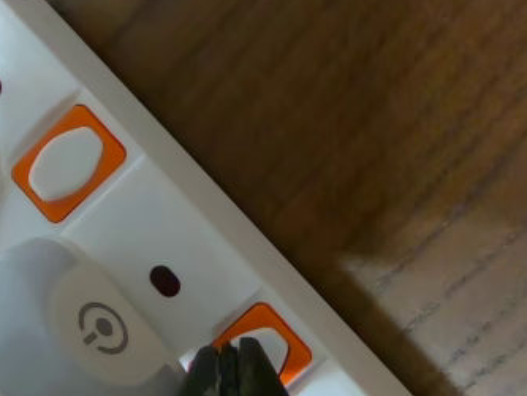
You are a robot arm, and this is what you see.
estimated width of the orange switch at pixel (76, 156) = 2 cm
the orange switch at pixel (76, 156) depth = 10 cm
